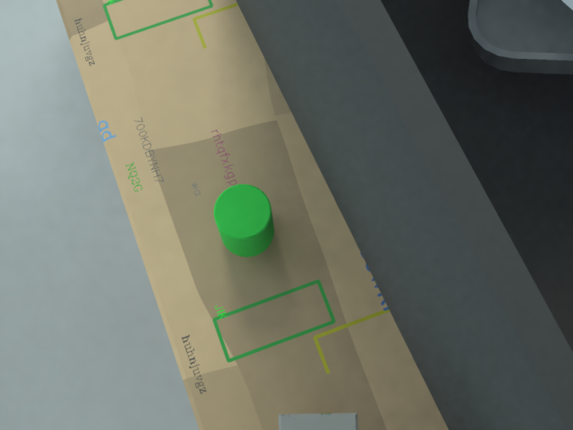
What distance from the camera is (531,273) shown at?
411 mm

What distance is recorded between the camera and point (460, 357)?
312 mm

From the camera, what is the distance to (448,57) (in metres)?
0.441

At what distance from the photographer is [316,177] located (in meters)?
0.429

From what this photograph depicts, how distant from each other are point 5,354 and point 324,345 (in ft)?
2.706

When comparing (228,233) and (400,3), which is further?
(400,3)

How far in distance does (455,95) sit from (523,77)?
33 mm

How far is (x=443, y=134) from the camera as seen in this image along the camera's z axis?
0.828 ft

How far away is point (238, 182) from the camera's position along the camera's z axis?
429 mm

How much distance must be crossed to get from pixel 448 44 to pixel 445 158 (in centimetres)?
20.6

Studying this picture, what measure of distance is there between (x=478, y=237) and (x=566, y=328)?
0.180 meters

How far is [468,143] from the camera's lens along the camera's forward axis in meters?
0.429

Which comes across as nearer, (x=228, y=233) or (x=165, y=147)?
(x=228, y=233)

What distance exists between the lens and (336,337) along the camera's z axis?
408 millimetres

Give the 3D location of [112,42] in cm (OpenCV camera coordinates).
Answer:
(-8.4, -8.3, 45.1)

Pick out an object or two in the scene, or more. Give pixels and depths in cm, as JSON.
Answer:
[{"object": "cylinder", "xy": [244, 220], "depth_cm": 39.0}]

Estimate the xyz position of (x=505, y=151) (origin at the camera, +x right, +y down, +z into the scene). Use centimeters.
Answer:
(10.0, -2.9, 42.7)

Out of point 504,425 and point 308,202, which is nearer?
point 504,425
